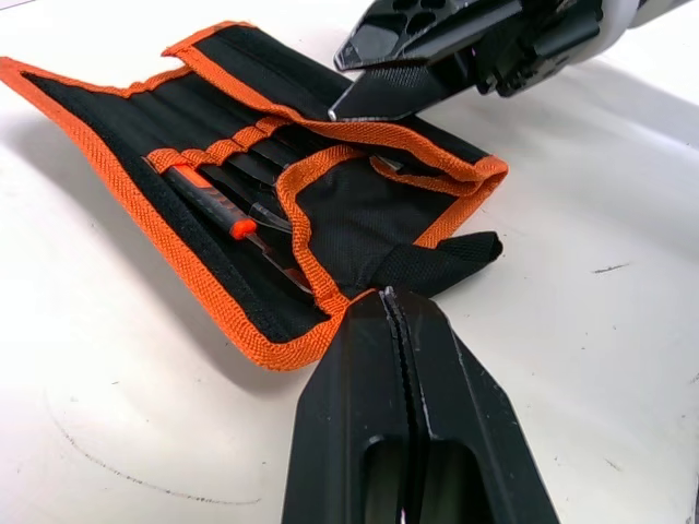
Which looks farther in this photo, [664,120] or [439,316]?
[664,120]

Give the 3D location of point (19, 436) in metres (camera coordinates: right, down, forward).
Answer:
(-0.085, 0.045, 0.110)

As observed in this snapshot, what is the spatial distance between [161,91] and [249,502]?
0.181 metres

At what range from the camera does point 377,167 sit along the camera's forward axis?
0.602 ft

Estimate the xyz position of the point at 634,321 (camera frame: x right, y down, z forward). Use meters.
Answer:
(0.105, 0.022, 0.158)

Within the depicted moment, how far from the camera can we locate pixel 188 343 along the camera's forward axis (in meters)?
0.129

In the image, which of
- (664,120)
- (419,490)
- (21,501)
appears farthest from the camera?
(664,120)

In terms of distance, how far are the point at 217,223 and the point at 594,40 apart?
0.527 feet

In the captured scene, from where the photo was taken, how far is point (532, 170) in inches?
7.95

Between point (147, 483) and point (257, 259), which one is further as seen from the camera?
point (257, 259)

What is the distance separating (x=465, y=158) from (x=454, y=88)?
36 mm

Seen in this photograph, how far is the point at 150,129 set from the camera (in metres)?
0.174

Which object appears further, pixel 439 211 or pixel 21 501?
pixel 439 211

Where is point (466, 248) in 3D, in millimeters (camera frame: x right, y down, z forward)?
(43, -5, 158)

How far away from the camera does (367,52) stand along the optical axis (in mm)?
171

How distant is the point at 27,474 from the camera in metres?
0.105

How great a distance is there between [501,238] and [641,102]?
177 mm

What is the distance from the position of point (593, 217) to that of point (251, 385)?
0.527 ft

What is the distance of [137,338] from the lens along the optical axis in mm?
128

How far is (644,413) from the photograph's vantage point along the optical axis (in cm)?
13.6

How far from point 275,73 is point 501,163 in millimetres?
115

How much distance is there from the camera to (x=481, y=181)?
176 mm

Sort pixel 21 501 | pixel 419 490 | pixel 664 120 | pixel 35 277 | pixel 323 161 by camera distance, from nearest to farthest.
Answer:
pixel 419 490
pixel 21 501
pixel 35 277
pixel 323 161
pixel 664 120
